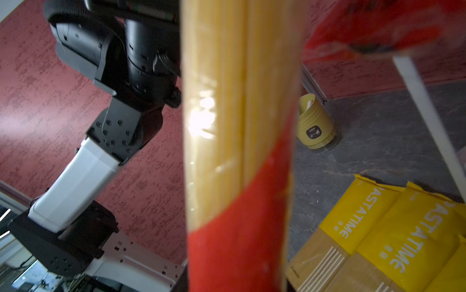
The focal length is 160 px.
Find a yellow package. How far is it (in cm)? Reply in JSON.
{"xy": [368, 199], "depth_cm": 32.9}
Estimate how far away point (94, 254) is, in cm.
28.2
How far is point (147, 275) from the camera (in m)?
0.32
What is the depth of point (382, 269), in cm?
25.1
